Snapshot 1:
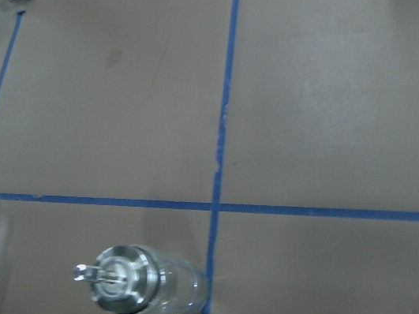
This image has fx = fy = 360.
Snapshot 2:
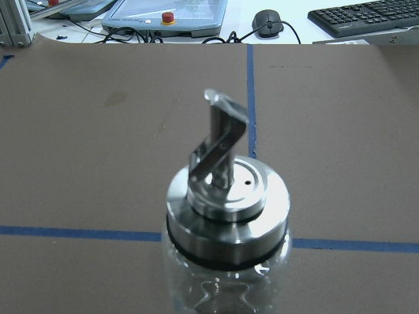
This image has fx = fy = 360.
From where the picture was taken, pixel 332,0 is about 104.7 centimetres away.
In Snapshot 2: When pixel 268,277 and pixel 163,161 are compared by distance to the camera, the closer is pixel 268,277.
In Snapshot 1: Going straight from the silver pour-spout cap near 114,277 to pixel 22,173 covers 34.8 centimetres.
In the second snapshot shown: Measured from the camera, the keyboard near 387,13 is 92.4 centimetres away.
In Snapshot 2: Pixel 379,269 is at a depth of 30.8 centimetres.
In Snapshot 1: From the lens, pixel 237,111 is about 48.7 centimetres away.
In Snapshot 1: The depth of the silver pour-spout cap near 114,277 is 26.6 centimetres.
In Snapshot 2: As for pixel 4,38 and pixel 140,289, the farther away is pixel 4,38.
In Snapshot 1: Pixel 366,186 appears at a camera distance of 41.6 centimetres.
